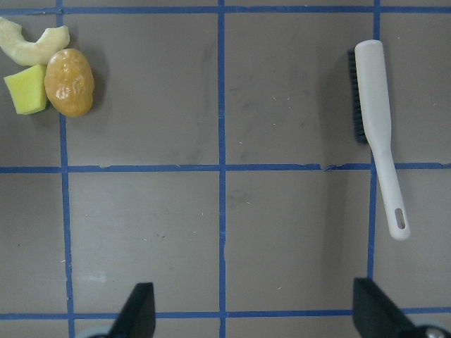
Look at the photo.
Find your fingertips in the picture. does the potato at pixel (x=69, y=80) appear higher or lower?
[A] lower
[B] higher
[B]
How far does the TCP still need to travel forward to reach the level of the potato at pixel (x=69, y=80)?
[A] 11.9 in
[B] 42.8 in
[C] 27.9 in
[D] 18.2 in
[A]
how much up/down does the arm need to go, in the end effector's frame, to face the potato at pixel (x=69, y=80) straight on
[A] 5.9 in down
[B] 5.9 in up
[B]
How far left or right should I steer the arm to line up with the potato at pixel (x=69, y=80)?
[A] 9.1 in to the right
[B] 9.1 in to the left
[B]
